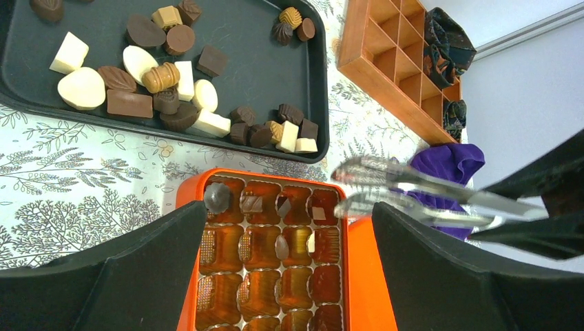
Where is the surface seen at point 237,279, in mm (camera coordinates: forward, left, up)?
(268, 50, -100)

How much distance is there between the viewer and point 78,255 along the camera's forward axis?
0.261 feet

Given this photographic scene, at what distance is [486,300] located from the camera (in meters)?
0.063

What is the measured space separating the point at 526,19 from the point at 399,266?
0.920m

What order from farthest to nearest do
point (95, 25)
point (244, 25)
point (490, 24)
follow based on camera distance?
point (490, 24), point (244, 25), point (95, 25)

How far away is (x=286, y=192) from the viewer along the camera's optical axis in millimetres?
325

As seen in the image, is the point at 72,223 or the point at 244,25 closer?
the point at 72,223

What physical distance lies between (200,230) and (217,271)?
0.139 metres

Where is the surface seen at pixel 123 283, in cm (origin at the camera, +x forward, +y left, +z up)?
(7.7, 4.5, -3.0)

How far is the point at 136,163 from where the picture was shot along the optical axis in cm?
26.9

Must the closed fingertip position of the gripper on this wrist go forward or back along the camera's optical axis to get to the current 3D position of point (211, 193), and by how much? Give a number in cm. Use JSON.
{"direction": "forward", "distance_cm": 13.4}

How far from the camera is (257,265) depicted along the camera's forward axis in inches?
11.64

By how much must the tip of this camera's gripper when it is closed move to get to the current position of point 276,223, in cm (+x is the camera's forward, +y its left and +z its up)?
(16.8, 1.6, -4.0)

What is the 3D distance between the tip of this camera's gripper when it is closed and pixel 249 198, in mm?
168

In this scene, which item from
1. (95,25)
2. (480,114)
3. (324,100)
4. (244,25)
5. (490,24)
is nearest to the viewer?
(95,25)

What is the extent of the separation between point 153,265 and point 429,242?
8.7 cm

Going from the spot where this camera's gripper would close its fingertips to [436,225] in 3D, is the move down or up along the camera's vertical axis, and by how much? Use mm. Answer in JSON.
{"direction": "down", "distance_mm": 25}

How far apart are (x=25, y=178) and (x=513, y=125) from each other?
96.1cm

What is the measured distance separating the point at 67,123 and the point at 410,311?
0.918ft

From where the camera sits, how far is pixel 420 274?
0.095 meters

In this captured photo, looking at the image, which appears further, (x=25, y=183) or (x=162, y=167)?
(x=162, y=167)

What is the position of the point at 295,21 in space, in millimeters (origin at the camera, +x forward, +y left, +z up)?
(409, -2, 205)

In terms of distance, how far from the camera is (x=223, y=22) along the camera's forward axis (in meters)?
0.355

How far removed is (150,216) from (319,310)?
0.654ft

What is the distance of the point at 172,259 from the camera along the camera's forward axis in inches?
4.30

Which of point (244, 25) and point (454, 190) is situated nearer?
point (454, 190)

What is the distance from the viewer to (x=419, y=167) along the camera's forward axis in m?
0.560
